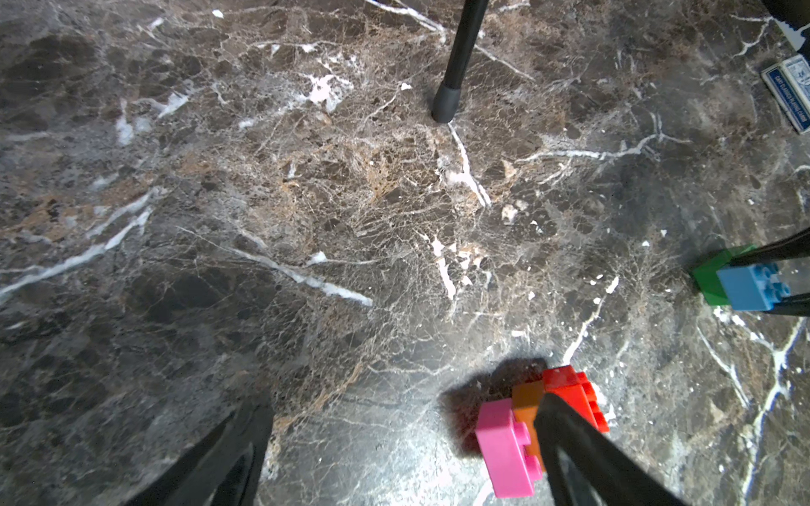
distance from fingertips to the green brick at (704,275) in cm? Just the number. 31.2
